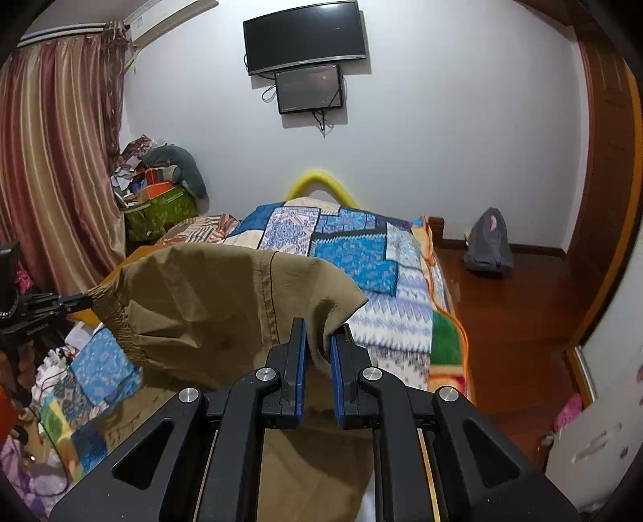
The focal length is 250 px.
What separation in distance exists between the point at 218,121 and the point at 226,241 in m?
1.17

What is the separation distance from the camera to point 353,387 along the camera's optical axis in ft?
0.24

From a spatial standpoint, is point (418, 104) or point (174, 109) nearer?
point (418, 104)

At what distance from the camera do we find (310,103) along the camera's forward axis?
123.8cm

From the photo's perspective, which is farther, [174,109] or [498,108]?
[174,109]

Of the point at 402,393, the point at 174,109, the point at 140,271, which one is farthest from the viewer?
the point at 174,109

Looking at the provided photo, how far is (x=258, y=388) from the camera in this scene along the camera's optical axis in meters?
0.07

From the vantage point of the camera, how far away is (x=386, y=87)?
45.14 inches

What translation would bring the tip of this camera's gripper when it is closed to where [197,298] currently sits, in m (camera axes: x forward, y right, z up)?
(0.026, -0.080, 0.015)

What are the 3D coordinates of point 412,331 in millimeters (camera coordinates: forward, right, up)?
(432, 184, -122)

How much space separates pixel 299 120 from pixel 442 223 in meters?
1.07

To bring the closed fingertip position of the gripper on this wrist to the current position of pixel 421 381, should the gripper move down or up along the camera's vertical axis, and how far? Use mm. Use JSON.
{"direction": "down", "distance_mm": 153}

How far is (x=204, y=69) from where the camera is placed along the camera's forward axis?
1227 millimetres

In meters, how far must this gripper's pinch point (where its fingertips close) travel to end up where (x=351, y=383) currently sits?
0.05

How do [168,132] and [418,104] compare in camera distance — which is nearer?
[418,104]

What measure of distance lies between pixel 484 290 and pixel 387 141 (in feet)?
3.53

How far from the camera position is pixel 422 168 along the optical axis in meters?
1.38

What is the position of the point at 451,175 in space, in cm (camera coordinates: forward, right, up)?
(135.1, 88.4, 58.8)

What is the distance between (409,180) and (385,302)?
4.082ft

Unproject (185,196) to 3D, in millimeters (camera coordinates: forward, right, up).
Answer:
(1701, -1006, 548)

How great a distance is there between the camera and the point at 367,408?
0.219 ft

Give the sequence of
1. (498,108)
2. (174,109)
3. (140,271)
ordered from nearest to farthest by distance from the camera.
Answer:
(140,271)
(498,108)
(174,109)

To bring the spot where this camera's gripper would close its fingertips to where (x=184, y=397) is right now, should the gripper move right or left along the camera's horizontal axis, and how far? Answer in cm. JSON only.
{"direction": "left", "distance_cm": 4.2}

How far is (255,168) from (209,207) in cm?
54.8

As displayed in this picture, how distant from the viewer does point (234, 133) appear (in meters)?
1.49

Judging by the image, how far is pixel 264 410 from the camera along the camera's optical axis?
0.215 ft

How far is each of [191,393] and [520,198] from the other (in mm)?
2008
